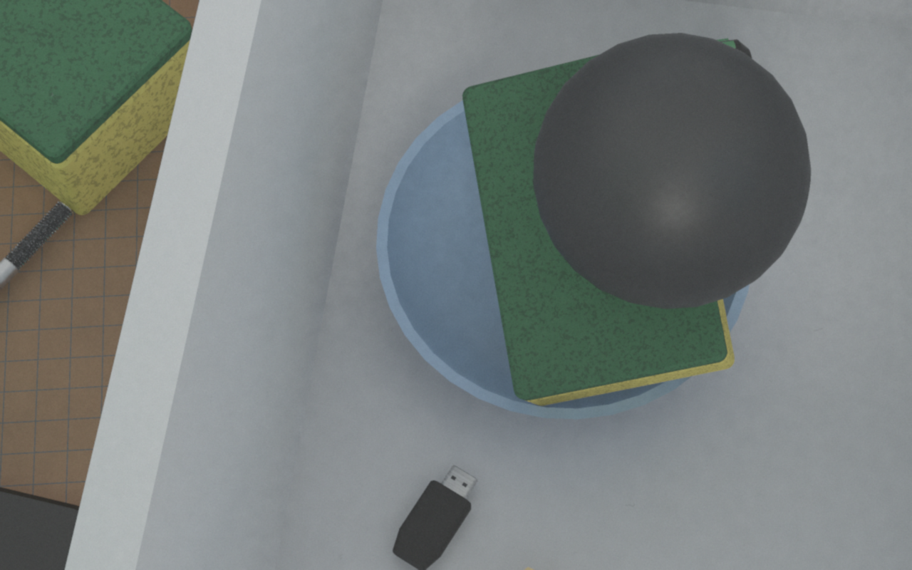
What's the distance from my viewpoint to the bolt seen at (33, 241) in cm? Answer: 50.3
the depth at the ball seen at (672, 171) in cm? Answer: 37.6
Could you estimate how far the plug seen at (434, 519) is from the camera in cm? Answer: 46.6
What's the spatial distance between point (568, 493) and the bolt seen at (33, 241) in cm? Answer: 17.2
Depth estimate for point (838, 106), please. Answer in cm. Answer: 52.3
